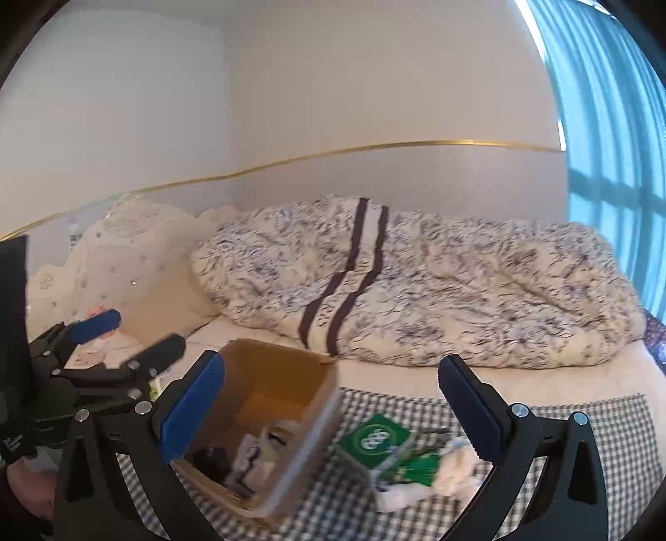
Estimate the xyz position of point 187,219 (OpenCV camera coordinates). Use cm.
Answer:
(-84.6, -34.9, 129.0)

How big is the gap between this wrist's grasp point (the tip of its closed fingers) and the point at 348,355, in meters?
0.522

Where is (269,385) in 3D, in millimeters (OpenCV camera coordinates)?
(-135, 225, 498)

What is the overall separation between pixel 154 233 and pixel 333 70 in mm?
1338

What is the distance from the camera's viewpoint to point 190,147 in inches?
51.90

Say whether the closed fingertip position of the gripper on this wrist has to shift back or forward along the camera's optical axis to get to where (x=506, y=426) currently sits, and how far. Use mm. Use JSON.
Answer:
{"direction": "back", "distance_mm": 72}

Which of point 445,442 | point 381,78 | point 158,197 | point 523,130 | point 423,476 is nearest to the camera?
point 423,476

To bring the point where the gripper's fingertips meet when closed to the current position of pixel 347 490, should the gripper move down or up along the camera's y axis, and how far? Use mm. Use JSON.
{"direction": "down", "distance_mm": 284}

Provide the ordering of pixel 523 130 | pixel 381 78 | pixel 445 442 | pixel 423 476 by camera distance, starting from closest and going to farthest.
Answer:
pixel 423 476 → pixel 445 442 → pixel 523 130 → pixel 381 78

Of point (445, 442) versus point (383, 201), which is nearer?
point (445, 442)

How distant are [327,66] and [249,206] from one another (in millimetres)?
1066

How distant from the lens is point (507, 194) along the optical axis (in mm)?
983

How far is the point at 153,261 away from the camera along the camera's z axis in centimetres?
107.0

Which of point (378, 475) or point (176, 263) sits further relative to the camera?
point (176, 263)

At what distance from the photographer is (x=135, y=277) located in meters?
0.969

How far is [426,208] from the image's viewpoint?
46.72 inches

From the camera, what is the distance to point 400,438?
308mm

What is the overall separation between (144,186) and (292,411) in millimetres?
1393

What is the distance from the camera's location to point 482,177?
1.011 meters

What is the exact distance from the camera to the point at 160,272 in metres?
1.099

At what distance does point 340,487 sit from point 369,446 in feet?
0.310

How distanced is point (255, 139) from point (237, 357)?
1.501 meters

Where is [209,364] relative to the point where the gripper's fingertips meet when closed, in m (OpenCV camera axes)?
(-0.051, -0.002, -0.037)

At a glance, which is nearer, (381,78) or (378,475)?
(378,475)

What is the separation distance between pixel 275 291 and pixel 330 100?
3.669ft

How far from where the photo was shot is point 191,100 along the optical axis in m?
1.231

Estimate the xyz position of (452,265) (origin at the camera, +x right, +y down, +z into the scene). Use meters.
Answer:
(0.387, -0.045, 0.767)
